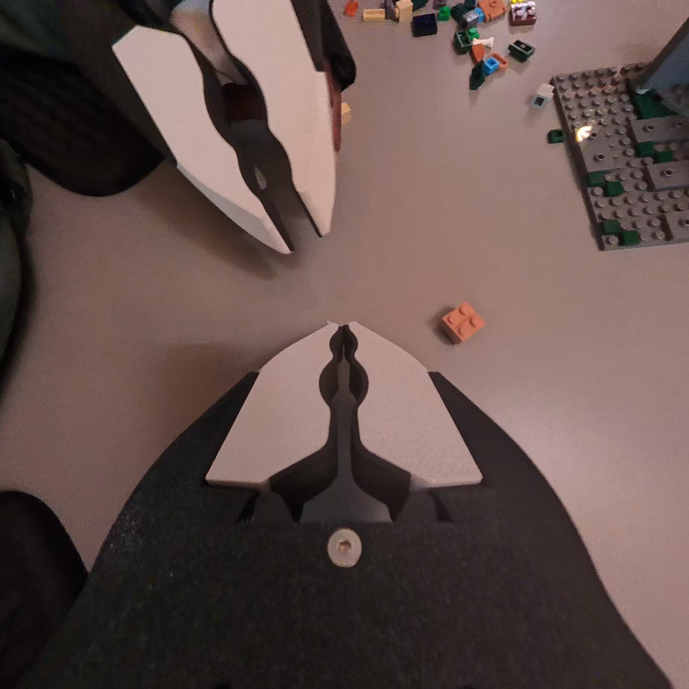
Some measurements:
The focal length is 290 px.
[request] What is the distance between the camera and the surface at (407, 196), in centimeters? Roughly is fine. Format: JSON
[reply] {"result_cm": 19}
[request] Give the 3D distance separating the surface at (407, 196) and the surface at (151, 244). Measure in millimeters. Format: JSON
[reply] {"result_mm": 172}
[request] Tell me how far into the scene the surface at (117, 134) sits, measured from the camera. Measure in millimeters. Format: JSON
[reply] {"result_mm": 193}
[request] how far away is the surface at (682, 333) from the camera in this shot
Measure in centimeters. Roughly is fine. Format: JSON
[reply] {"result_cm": 15}
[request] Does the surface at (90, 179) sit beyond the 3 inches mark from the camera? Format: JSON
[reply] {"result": true}
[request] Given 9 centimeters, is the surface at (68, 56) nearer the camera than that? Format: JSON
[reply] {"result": false}
